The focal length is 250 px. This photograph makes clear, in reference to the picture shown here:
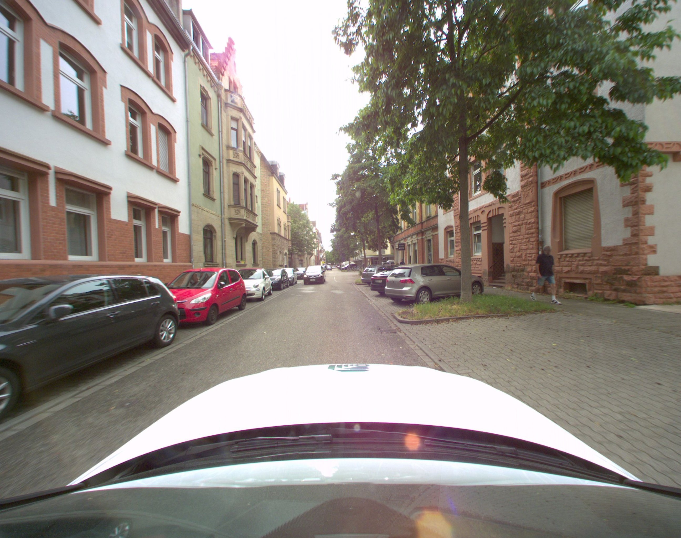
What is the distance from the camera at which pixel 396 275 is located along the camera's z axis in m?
9.43

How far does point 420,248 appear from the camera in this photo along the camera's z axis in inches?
945

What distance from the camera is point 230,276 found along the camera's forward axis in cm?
844

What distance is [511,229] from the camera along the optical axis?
11537mm

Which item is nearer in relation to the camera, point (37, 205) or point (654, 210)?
point (37, 205)

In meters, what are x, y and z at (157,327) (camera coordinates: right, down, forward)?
(-3.52, 1.12, 4.78)

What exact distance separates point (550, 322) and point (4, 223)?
40.7 feet

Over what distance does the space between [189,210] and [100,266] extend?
17.7ft

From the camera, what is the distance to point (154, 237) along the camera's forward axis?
9584mm

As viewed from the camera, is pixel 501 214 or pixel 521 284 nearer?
pixel 521 284

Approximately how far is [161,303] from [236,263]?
41.5 feet

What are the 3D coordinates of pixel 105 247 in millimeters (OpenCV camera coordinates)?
(-7108, -590, 7556)

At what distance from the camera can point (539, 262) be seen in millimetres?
8064

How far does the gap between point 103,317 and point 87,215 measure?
19.4ft

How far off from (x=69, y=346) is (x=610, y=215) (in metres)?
12.5

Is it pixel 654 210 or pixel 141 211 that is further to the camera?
pixel 141 211

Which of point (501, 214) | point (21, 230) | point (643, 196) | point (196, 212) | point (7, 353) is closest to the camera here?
point (7, 353)

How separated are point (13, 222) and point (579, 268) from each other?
15797mm

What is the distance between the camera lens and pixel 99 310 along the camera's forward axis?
143 inches

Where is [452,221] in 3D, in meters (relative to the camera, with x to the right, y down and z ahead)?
(7.38, -3.12, 17.60)

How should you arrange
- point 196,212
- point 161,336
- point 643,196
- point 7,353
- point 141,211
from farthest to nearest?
point 196,212 > point 141,211 > point 643,196 > point 161,336 > point 7,353

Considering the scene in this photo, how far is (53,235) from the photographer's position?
609 cm

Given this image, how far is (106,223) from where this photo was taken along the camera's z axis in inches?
296
